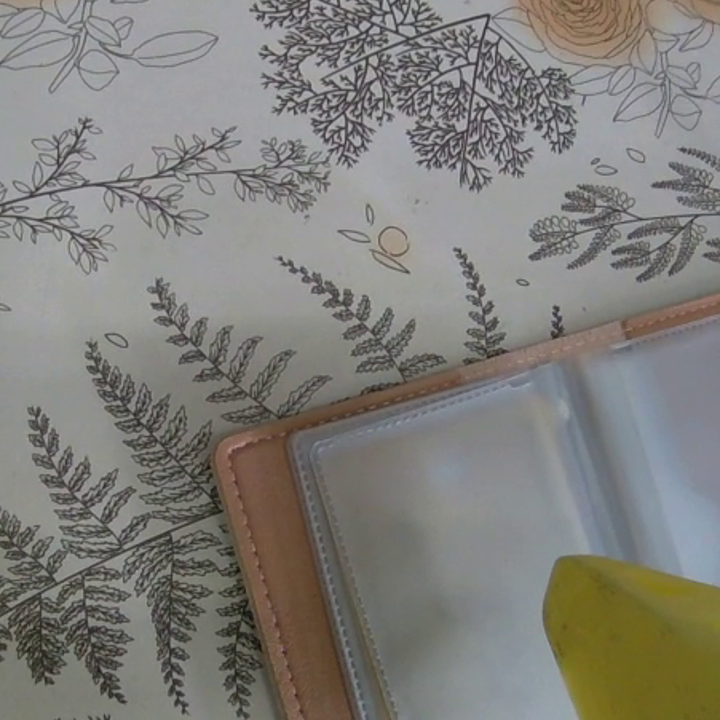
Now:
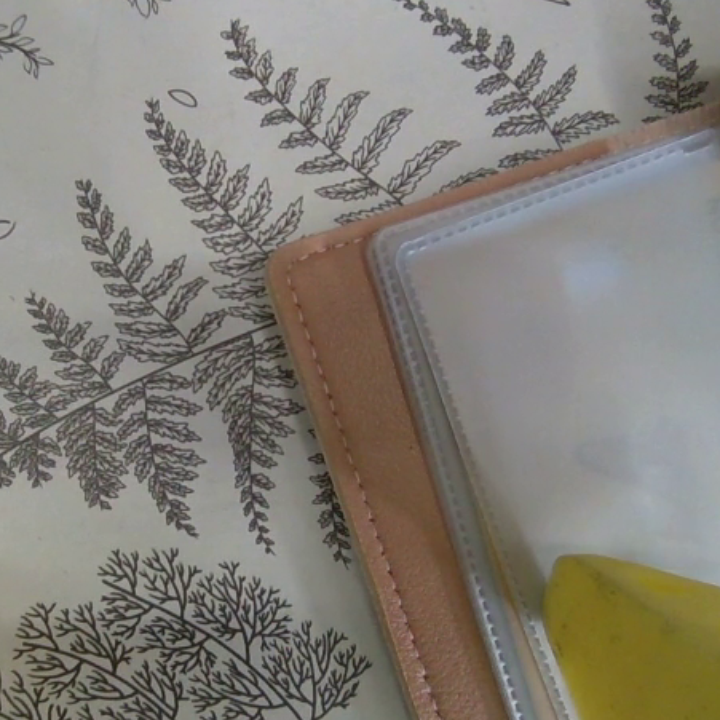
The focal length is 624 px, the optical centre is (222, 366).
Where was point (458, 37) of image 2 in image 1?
[330, 295]
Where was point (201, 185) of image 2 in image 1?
[131, 412]
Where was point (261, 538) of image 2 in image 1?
[178, 701]
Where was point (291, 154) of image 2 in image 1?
[202, 386]
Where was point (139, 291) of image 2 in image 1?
[80, 499]
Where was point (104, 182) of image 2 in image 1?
[51, 408]
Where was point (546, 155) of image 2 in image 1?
[395, 387]
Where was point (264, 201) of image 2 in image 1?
[181, 425]
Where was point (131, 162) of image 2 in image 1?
[74, 392]
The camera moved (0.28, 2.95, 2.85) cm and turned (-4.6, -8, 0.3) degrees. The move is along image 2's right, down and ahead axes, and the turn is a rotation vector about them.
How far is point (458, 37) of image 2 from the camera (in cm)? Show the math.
Same point in image 1: (330, 295)
Lens distortion: small
With the camera's turn undone = (330, 295) rotated by (4.6, 8, -0.3) degrees = (424, 239)
Shift in y = 239 - 37 = 202 px
Pixels from centre = 239 - 366 = -127 px
Depth = (focal length * move down - pixels from centre * move ahead) / shift = (624 * 2.95 - (-127) * 2.85) / 202 = (1840.8 - (-361.95)) / 202 = 2202.75 / 202 = 10.9 cm
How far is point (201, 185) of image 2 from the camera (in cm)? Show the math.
Same point in image 1: (131, 412)
Lens distortion: small
With the camera's turn undone = (131, 412) rotated by (4.6, 8, -0.3) degrees = (219, 362)
Shift in y = 362 - 185 = 177 px
Pixels from centre = 362 - 366 = -4 px
Depth = (focal length * move down - pixels from centre * move ahead) / shift = (624 * 2.95 - (-4) * 2.85) / 177 = (1840.8 - (-11.4)) / 177 = 1852.2 / 177 = 10.5 cm
